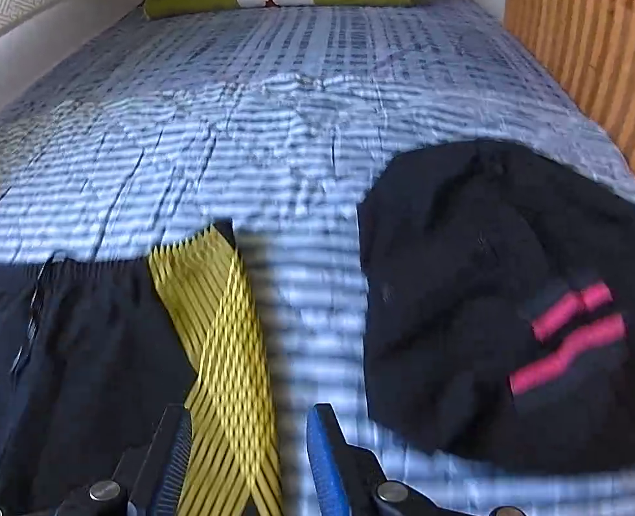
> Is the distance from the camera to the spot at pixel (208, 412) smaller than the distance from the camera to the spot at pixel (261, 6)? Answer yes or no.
Yes
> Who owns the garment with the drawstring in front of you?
I can't tell from the photo.
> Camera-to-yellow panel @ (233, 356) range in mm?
About 281 mm.
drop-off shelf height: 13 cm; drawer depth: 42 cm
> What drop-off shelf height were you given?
13 cm
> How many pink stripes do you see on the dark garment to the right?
There are two pink stripes on it.
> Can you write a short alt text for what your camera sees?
Two dark garments lie on a bed with a striped cover, with gripper jaws in the foreground.
